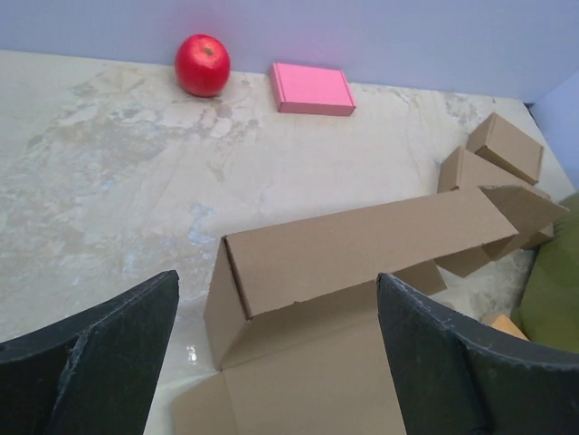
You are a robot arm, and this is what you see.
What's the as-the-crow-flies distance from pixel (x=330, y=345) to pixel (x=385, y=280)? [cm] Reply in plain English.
Looks like 31 cm.
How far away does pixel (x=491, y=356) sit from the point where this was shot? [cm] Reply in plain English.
About 6 cm from the camera.
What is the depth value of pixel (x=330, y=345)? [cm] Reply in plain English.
Depth: 41 cm.
